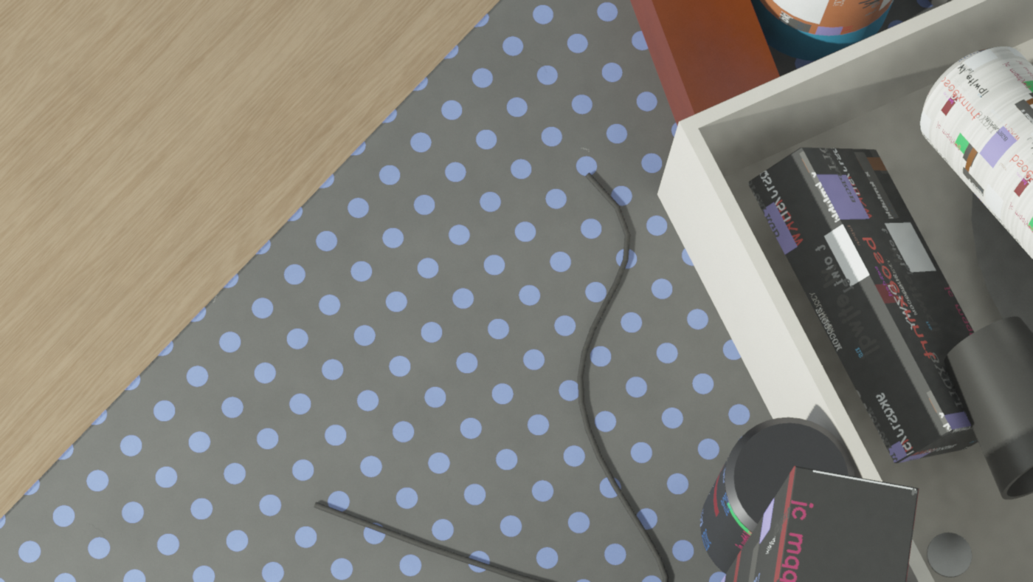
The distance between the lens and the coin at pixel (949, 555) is one hundred fifty-one centimetres.
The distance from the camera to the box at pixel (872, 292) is one hundred forty-five centimetres.
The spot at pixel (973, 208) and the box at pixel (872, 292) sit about thirteen centimetres from each other.
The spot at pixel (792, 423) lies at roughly one hundred forty-one centimetres from the camera.
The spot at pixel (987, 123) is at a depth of one hundred forty-four centimetres.
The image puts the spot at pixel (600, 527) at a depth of one hundred fifty-one centimetres.
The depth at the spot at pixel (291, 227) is one hundred fifty-five centimetres.
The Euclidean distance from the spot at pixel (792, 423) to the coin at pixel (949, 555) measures sixteen centimetres.
